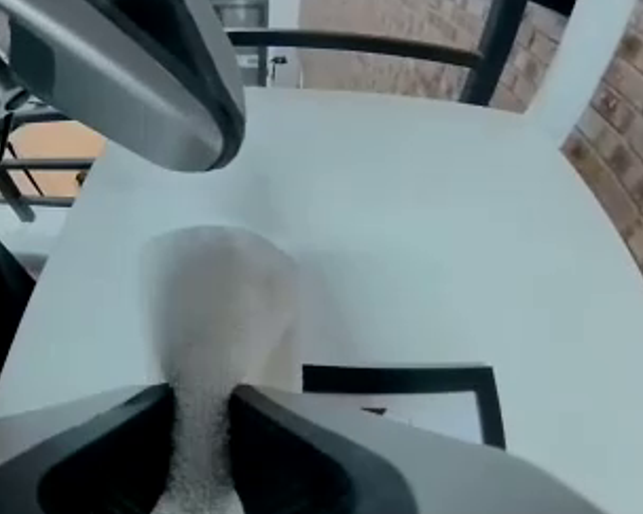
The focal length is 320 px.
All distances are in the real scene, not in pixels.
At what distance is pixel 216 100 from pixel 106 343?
0.510 feet

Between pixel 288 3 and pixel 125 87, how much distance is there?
14.753 ft

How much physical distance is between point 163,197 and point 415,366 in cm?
22.0

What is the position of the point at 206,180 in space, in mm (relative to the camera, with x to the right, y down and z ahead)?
(-95, -65, 252)

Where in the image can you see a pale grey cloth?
(214, 316)

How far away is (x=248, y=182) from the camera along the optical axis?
0.852ft

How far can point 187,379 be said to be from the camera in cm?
10.0

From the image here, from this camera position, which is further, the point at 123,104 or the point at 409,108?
the point at 409,108

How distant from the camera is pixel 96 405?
74 mm

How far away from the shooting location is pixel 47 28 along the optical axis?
0.175 feet

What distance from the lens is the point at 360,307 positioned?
0.710ft

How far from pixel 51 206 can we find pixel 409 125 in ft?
3.637

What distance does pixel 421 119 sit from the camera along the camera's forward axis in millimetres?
382

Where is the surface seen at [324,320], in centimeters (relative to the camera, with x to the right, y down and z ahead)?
(0.3, 4.0, 20.5)

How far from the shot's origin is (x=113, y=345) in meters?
0.159

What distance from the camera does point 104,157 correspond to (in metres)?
0.245

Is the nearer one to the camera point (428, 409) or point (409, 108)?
point (428, 409)
